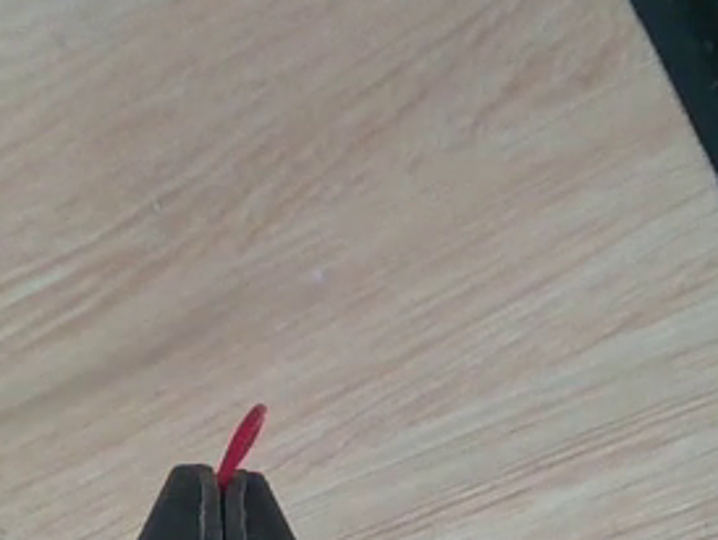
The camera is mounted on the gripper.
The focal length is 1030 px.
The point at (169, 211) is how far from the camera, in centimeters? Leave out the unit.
24
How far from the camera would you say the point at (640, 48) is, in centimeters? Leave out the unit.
25
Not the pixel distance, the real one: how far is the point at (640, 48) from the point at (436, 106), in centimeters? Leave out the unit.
5
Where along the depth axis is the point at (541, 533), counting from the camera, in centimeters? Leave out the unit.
24
